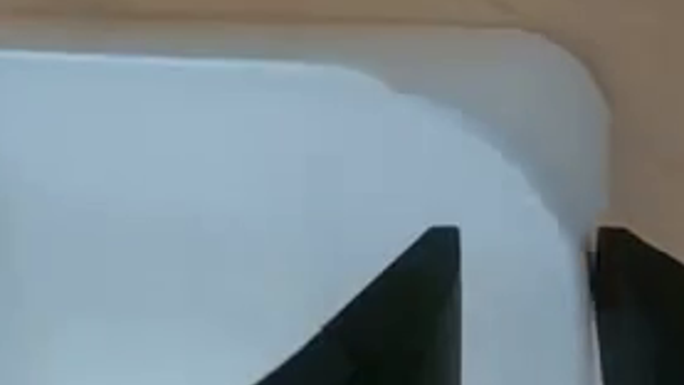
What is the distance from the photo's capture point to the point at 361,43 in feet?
0.59

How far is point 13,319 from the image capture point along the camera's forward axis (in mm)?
233

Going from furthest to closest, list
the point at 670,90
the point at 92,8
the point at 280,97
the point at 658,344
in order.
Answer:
1. the point at 92,8
2. the point at 280,97
3. the point at 670,90
4. the point at 658,344

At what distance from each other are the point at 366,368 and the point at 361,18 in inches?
5.26

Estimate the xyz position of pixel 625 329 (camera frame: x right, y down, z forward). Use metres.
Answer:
(0.032, 0.016, 0.088)

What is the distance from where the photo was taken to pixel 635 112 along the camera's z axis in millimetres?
167

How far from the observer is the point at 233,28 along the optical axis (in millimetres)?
197

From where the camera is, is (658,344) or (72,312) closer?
(658,344)

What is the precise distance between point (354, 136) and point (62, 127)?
0.07 m

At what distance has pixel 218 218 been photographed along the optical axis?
0.20m

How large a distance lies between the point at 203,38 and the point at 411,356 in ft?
0.47

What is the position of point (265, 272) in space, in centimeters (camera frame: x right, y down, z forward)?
(-1.8, 1.9, 20.2)

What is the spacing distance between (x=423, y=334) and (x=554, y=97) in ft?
0.36

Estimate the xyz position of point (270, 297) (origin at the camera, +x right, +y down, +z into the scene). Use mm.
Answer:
(-17, 25, 204)

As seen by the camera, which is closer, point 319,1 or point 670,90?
point 670,90

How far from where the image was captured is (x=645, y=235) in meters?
0.18

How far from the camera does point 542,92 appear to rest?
0.17 m

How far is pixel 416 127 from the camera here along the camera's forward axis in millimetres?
174

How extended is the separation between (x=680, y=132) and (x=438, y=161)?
53 millimetres

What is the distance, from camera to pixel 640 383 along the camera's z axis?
3.34 inches

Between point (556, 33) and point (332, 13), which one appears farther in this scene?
point (332, 13)

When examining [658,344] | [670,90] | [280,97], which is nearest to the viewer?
[658,344]

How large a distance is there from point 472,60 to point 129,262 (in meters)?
0.10
